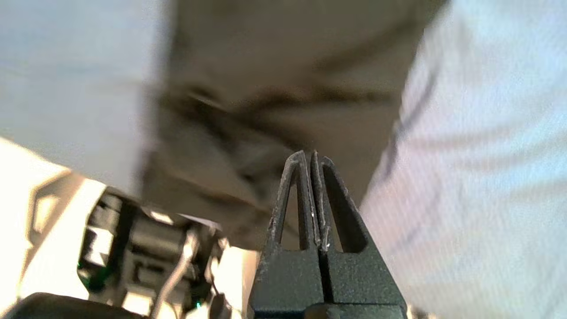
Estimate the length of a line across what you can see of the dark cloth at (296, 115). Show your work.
Actual size ≈ 20.9 cm
Edges: (164, 90), (389, 133)
Apparent size = sqrt((389 - 164)^2 + (133 - 90)^2) = 229 px
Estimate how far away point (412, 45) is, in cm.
24.6
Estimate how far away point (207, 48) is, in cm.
21.7
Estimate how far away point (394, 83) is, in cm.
25.4
